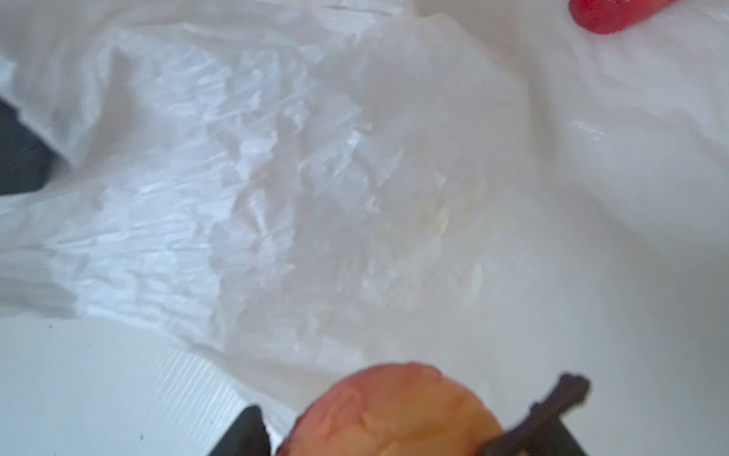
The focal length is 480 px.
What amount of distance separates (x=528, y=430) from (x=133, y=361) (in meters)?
0.30

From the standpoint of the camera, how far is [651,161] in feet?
0.68

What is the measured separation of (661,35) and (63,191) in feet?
0.82

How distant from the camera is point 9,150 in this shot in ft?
0.35

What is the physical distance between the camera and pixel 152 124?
0.360 feet

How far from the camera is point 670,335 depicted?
19.5cm

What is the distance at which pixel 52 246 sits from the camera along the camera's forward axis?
12.6 cm

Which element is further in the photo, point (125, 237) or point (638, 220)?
point (638, 220)

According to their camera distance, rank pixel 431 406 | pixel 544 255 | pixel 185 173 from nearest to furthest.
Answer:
pixel 431 406, pixel 185 173, pixel 544 255

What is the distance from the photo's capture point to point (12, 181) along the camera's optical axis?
0.366 feet

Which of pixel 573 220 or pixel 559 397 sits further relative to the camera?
pixel 573 220

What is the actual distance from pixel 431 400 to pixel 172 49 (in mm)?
81

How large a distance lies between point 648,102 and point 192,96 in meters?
0.20

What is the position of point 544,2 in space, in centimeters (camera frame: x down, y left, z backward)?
(-11.7, -10.0, -24.5)

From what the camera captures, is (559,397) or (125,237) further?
(125,237)

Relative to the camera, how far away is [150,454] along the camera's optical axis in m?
0.30

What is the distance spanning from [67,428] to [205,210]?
27.9 cm

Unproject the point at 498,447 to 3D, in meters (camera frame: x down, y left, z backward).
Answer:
(0.031, -0.021, -0.077)

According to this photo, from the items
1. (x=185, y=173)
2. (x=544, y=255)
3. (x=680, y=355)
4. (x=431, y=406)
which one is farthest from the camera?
(x=544, y=255)

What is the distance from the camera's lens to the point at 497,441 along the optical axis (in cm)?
7.8

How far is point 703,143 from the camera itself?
0.20 metres

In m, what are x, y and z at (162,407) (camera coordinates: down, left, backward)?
(0.095, 0.116, -0.300)
